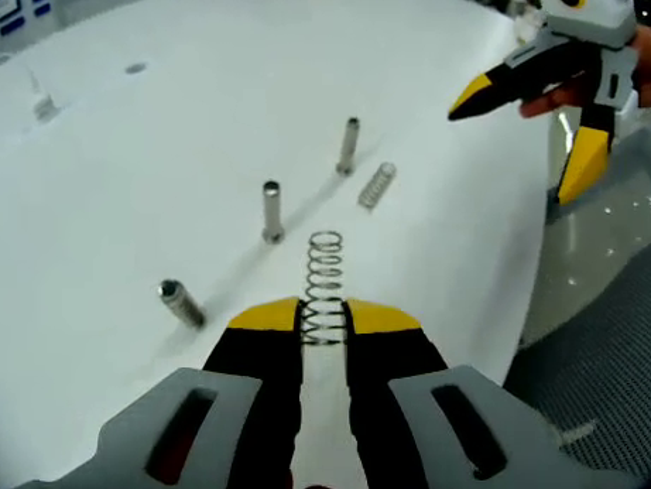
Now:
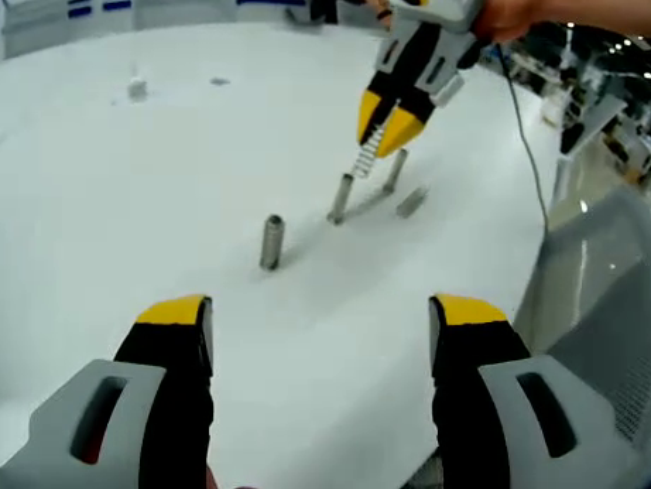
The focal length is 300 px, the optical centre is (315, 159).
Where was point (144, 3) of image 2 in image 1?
[67, 0]
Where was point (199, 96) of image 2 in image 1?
[112, 94]
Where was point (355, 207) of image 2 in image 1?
[300, 208]
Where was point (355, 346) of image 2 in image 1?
[318, 413]
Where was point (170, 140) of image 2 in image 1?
[78, 164]
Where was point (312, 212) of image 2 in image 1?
[243, 230]
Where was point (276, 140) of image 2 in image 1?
[196, 131]
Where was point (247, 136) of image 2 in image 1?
[162, 134]
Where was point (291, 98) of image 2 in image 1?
[217, 68]
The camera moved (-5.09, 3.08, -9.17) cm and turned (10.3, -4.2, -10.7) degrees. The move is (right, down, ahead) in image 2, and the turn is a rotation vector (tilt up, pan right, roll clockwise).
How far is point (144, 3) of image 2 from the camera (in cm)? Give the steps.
Match in image 1: (67, 0)
Lens distortion: too large to triangulate
Estimated depth ≈ 82.4 cm
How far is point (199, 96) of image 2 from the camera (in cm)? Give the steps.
Match in image 1: (112, 94)
Lens distortion: too large to triangulate
Estimated depth ≈ 48.3 cm
